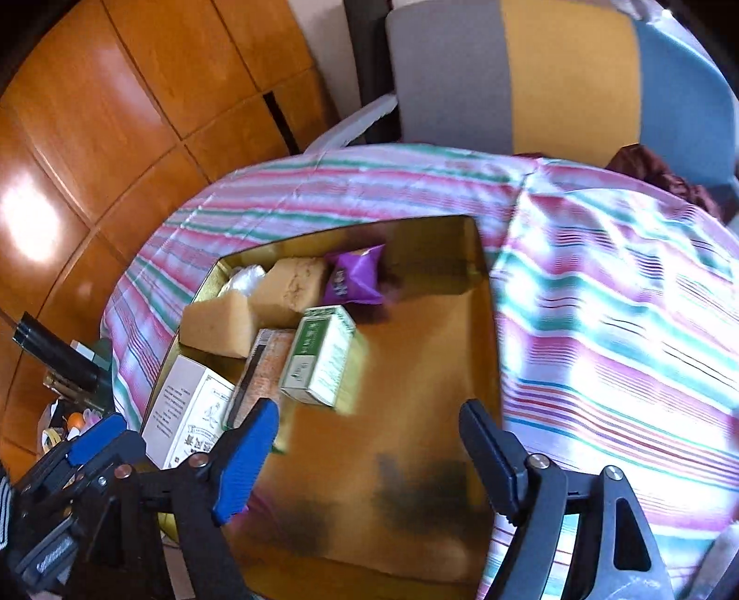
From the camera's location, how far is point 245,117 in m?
0.837

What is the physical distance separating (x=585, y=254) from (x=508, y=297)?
0.100 metres

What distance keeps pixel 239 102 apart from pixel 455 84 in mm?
743

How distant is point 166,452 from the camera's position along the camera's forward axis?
152 millimetres

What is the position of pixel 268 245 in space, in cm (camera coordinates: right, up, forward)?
(-10.0, 5.5, 27.0)

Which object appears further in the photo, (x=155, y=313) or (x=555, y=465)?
(x=155, y=313)

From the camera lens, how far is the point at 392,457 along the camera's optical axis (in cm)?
16.7

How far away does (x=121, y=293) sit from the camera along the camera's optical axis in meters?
0.493

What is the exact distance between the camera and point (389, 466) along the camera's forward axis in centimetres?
16.3

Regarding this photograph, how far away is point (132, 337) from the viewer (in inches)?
13.96

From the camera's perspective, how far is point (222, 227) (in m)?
0.459

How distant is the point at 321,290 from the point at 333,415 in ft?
0.347

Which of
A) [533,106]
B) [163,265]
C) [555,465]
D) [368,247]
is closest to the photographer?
[555,465]

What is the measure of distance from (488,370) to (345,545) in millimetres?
155

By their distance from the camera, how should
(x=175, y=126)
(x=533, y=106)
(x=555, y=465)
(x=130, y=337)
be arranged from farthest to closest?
(x=175, y=126)
(x=533, y=106)
(x=130, y=337)
(x=555, y=465)

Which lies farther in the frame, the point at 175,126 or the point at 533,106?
the point at 175,126

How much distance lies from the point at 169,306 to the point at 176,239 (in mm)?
245

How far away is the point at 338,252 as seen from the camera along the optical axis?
262mm

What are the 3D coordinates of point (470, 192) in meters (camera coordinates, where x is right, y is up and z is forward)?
(0.117, 0.127, 0.306)

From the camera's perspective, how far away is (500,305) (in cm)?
20.3

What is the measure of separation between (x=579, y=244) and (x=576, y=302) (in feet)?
0.246

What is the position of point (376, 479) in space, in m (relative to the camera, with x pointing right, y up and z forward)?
(0.005, -0.116, 0.160)
